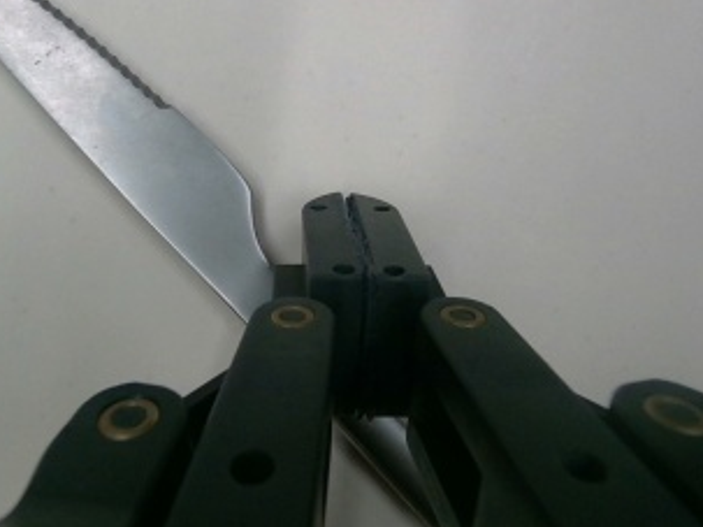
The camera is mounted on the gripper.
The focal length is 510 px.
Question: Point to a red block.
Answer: This photo doesn't show any red block.

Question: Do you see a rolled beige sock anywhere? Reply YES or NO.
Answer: NO

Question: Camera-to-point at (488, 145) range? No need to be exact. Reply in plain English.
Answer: I'd say 12 centimeters.

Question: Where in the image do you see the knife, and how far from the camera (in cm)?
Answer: (133, 128), 11 centimeters

